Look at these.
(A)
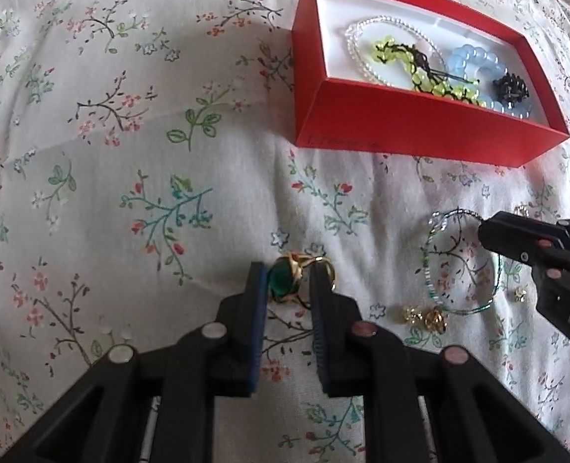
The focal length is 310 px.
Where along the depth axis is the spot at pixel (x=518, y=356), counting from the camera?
Estimated at 15 centimeters.
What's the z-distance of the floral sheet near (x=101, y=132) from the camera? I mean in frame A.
Roughly 14 centimeters.
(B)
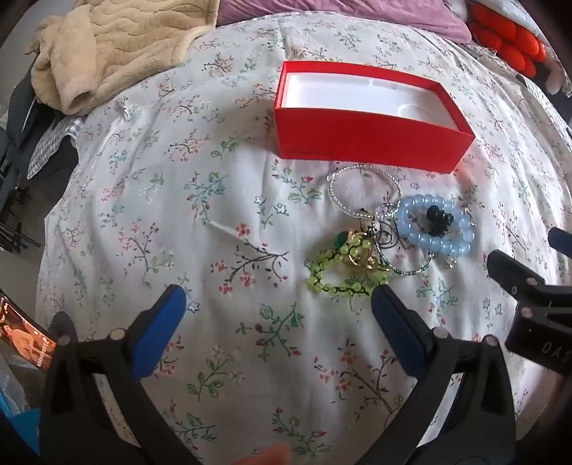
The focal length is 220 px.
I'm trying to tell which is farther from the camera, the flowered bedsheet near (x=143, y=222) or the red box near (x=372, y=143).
It would be the flowered bedsheet.
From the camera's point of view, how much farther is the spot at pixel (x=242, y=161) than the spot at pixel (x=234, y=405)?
The spot at pixel (x=242, y=161) is 8 centimeters farther back.
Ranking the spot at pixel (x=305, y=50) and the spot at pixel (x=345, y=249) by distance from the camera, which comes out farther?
The spot at pixel (x=305, y=50) is further.
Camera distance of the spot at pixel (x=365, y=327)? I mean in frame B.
13 centimeters, roughly.
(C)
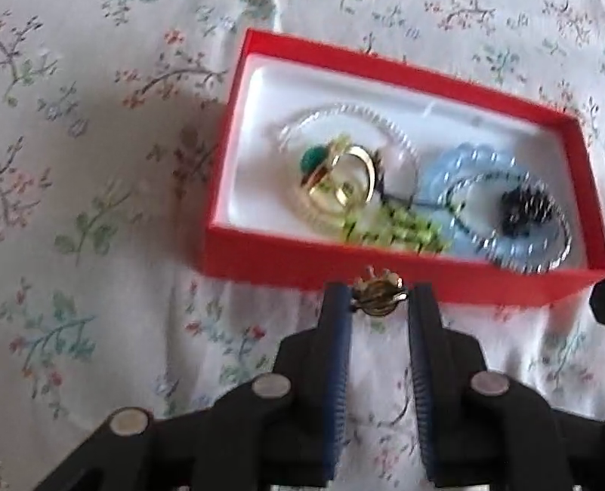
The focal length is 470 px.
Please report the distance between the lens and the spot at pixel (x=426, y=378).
8 centimeters from the camera.
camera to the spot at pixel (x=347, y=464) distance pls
Somewhere near 18 centimeters.
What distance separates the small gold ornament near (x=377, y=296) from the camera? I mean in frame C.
Roughly 12 centimeters from the viewpoint.
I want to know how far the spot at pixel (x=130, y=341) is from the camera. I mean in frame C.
Estimated at 18 centimeters.
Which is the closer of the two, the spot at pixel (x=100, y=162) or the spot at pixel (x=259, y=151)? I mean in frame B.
Looks like the spot at pixel (x=259, y=151).
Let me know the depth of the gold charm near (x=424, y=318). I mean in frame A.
I'd say 15 centimeters.
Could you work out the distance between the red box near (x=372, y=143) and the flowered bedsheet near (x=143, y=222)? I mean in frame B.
Close to 22 centimeters.
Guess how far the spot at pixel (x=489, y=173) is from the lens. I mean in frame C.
I'd say 21 centimeters.
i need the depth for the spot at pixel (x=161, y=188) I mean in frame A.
I'd say 14 centimeters.
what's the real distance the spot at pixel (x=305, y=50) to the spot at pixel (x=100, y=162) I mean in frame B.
I get 38 centimeters.
